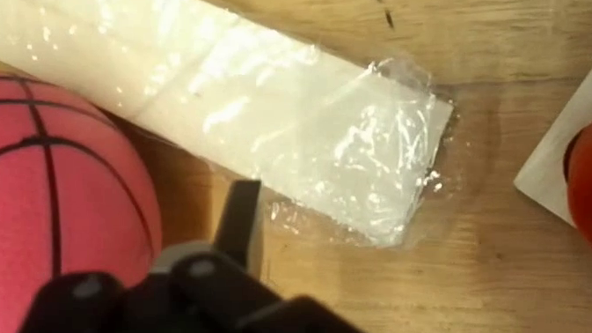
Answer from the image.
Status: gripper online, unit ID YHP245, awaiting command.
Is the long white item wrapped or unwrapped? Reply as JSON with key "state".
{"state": "wrapped"}

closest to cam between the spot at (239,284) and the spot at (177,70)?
The spot at (239,284)

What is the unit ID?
The unit ID is YHP245.

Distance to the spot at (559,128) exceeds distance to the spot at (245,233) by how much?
~7.2 centimetres

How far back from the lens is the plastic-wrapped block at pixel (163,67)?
~22.8 centimetres

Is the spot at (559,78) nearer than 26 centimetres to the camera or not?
Yes

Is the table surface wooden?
Yes, it looks wooden.

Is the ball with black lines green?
No, the ball with black lines is pink.

